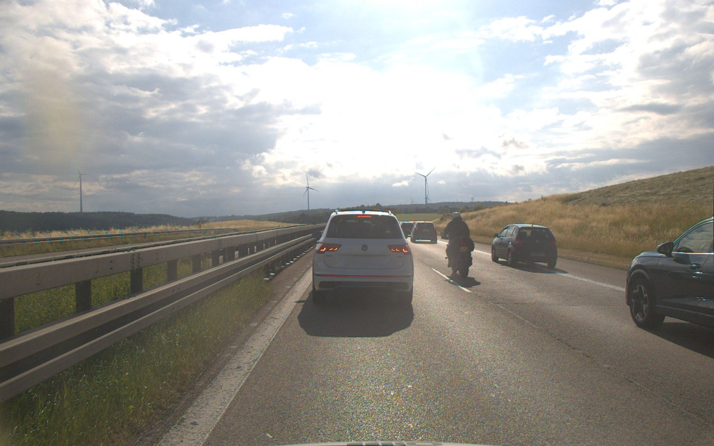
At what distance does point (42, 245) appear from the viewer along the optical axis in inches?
1236

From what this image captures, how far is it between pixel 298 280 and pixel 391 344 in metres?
8.03

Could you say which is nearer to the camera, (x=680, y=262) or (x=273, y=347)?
(x=273, y=347)

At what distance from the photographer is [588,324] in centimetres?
894

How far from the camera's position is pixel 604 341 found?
7.64m

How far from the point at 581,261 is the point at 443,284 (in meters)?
11.8

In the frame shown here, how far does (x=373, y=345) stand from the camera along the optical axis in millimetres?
7313

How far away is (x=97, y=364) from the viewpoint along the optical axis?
490 cm

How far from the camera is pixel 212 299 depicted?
870 cm

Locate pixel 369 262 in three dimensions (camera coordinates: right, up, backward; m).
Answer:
(0.11, -0.68, -10.09)

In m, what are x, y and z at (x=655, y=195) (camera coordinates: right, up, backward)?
(33.25, 2.61, -68.25)

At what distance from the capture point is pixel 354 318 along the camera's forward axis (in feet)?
31.2

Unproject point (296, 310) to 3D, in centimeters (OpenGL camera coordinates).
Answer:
(-111, -146, -1004)

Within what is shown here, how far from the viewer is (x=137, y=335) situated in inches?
225

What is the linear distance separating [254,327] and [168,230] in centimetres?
4743

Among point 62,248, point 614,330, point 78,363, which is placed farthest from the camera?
point 62,248

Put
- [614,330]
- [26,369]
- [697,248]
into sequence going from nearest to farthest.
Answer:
[26,369] → [697,248] → [614,330]

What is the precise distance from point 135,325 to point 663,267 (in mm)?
6897

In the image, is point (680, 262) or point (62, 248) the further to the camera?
point (62, 248)

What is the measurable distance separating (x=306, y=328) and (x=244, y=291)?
1.62 m

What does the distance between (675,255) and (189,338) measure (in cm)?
631

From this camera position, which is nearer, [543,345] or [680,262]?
[543,345]

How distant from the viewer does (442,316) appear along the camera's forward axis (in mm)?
9501
